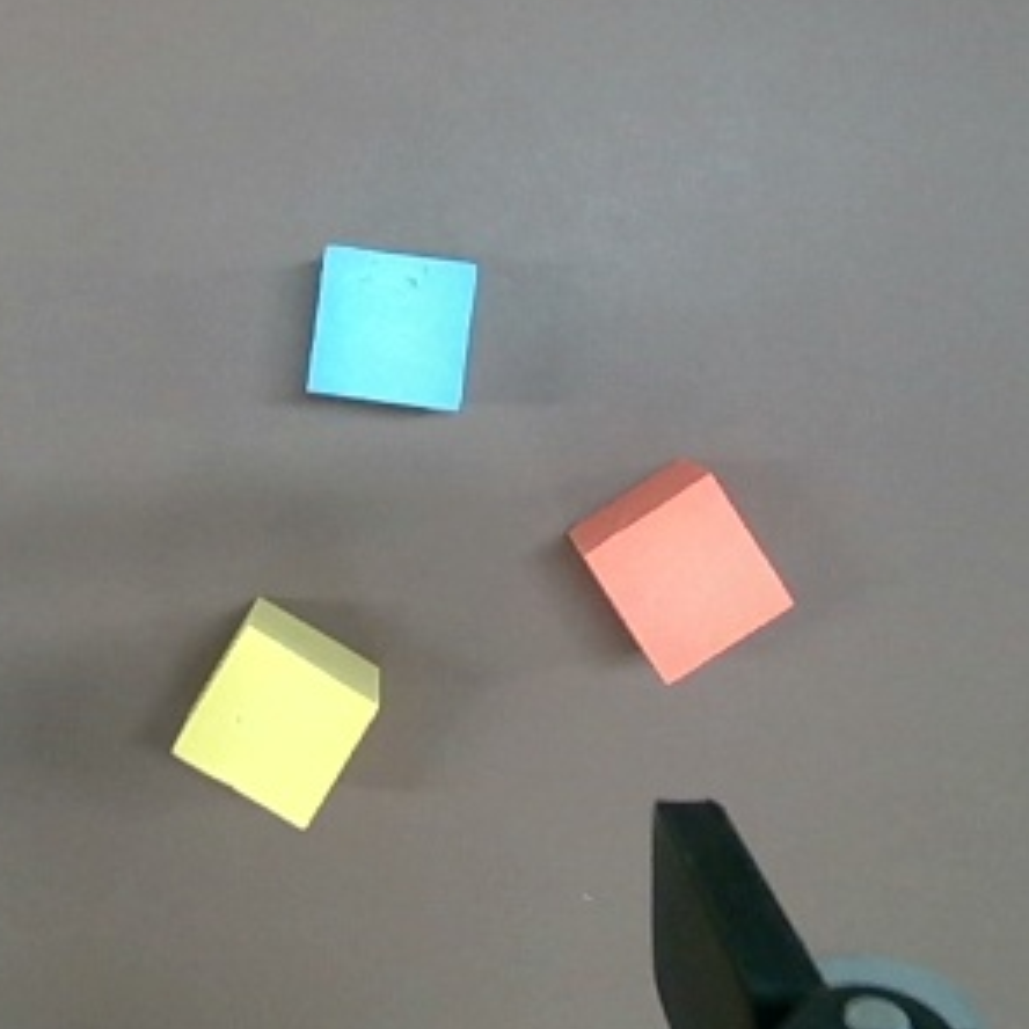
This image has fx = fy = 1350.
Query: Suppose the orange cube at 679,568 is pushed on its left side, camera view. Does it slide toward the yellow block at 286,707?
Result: No.
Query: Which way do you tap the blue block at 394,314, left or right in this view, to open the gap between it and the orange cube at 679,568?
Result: Left.
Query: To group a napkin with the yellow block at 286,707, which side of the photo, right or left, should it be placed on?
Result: Left.
